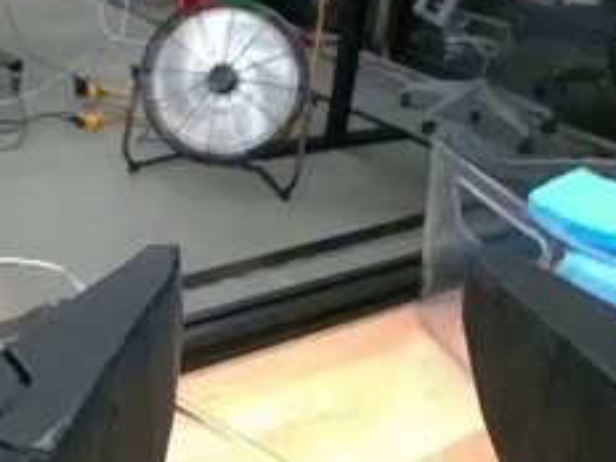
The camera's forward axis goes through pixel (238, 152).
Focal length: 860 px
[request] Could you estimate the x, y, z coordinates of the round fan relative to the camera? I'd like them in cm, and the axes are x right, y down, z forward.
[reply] (-4.8, -25.6, 241.1)
